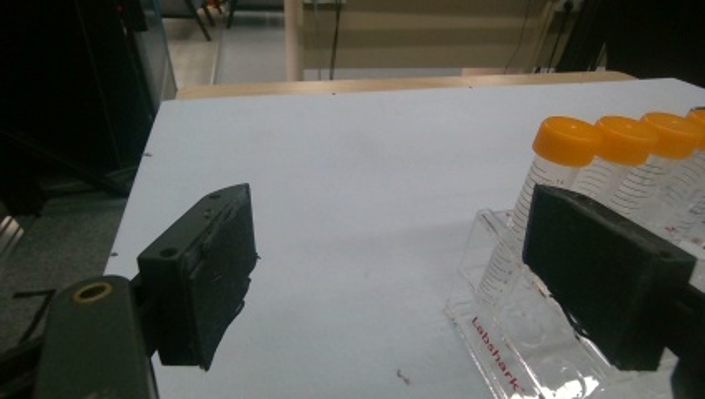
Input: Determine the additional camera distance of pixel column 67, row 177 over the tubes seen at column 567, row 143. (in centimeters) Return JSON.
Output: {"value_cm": 114}
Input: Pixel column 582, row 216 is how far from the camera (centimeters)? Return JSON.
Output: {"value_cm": 8}
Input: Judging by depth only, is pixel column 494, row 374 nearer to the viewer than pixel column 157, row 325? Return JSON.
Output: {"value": false}
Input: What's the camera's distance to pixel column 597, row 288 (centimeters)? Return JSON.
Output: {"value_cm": 8}
